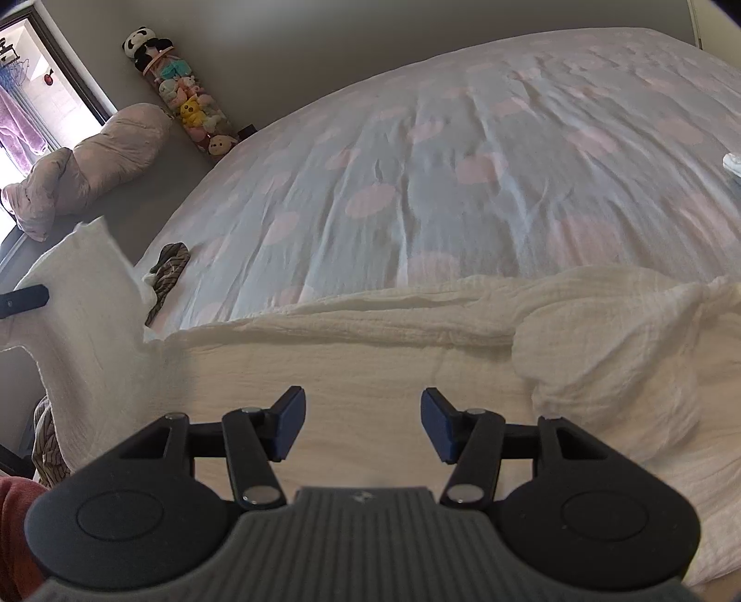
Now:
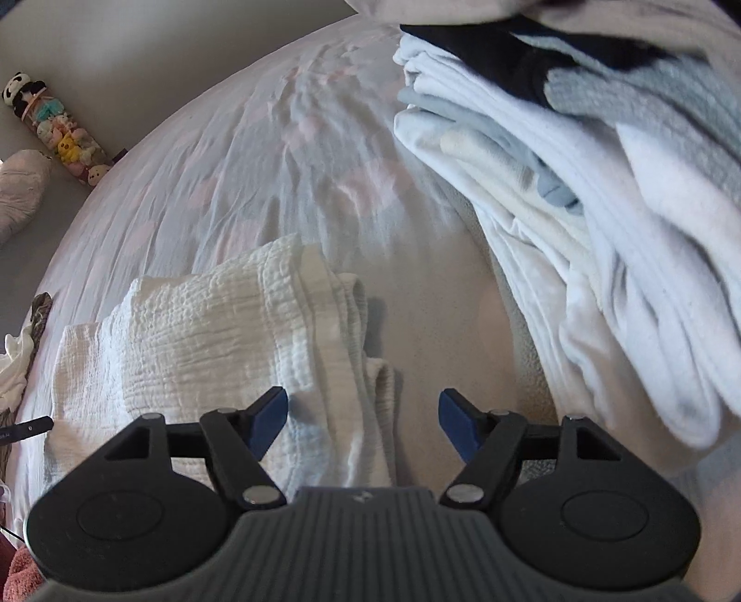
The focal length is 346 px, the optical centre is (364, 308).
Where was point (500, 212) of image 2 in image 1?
out of view
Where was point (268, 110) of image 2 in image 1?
[522, 106]
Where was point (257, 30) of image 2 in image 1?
[412, 29]
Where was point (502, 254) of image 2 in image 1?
out of view
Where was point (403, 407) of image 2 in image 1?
out of view
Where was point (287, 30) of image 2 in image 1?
[442, 36]
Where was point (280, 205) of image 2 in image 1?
[626, 211]
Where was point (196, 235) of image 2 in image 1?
[503, 214]
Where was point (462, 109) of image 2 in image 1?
out of view
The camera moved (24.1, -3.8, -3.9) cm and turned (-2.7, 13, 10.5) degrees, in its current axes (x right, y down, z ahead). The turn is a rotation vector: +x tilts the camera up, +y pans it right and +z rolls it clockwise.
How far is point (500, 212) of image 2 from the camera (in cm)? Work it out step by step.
Same point in image 1: out of view, so can't triangulate
Estimated depth ~ 16.1 cm
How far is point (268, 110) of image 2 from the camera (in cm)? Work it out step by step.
Same point in image 1: (522, 106)
Lens distortion: too large to triangulate
Estimated depth ~ 49.3 cm
